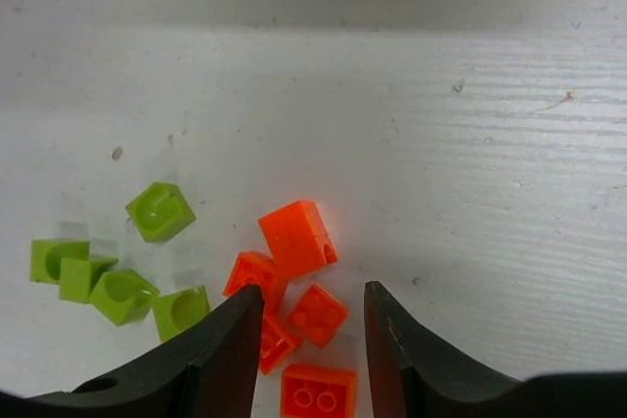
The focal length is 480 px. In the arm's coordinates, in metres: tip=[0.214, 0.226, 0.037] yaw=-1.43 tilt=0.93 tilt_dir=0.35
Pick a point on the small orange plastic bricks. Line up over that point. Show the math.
Small orange plastic bricks: at (298, 238)
Where the gripper would land: (323, 289)
Gap right in the picture ≈ -0.005 m
Gap up in the picture ≈ 0.017 m
Picture right, in the arm's axes = (cos(yaw), sin(yaw)) = (cos(-1.43), sin(-1.43)) = (0.140, -0.990)
Picture up, in the arm's axes = (-sin(yaw), cos(yaw)) = (0.990, 0.140)
Move = gap right * picture right + gap up * picture up = -0.005 * (0.140, -0.990) + 0.017 * (0.990, 0.140) = (0.016, 0.007) m
New position = tip + move = (0.214, 0.226) + (0.016, 0.007) = (0.230, 0.233) m
Length of the move = sqrt(0.016^2 + 0.007^2) = 0.017 m
Lined up before the move (within 0.02 m)? 0.017 < 0.02, so yes
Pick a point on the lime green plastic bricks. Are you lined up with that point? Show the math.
Lime green plastic bricks: at (160, 210)
Where the gripper would land: (323, 289)
Gap right in the picture ≈ -0.058 m
Gap up in the picture ≈ 0.027 m
Picture right, in the arm's axes = (cos(yaw), sin(yaw)) = (cos(-1.43), sin(-1.43)) = (0.140, -0.990)
Picture up, in the arm's axes = (-sin(yaw), cos(yaw)) = (0.990, 0.140)
Move = gap right * picture right + gap up * picture up = -0.058 * (0.140, -0.990) + 0.027 * (0.990, 0.140) = (0.019, 0.061) m
New position = tip + move = (0.214, 0.226) + (0.019, 0.061) = (0.233, 0.287) m
Length of the move = sqrt(0.019^2 + 0.061^2) = 0.064 m
Lined up (within 0.02 m)? 0.064 >= 0.02, so no
